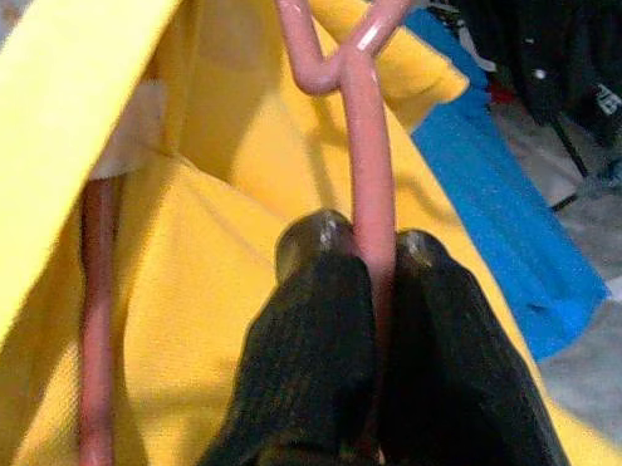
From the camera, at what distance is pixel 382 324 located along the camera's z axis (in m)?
0.081

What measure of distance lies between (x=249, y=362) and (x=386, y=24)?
62 mm

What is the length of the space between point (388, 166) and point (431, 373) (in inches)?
1.45

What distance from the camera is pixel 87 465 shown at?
111mm

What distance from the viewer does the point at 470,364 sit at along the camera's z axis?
0.206ft

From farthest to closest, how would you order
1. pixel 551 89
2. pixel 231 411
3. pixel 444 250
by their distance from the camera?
pixel 551 89
pixel 444 250
pixel 231 411

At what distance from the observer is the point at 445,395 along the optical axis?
0.063 meters

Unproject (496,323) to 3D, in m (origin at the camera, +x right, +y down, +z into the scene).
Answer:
(0.026, 0.013, 0.070)

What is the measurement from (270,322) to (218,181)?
9.0 cm

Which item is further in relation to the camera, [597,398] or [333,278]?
[597,398]

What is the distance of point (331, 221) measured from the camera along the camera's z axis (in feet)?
0.281

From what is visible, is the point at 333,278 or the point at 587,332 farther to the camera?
the point at 587,332

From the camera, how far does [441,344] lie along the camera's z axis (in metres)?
0.065

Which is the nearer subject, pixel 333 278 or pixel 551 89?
pixel 333 278

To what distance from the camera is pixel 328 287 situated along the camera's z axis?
2.73 inches

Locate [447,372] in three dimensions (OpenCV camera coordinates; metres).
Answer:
(0.017, 0.017, 0.063)

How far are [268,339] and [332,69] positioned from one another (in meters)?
0.053

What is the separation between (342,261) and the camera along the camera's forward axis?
0.074m

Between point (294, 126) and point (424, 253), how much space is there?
99 millimetres

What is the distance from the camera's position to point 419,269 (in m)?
0.077

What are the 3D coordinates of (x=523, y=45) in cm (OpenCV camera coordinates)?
(29.3, -25.8, 69.3)

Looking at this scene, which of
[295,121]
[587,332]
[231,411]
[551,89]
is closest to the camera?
[231,411]

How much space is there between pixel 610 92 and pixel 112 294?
772mm
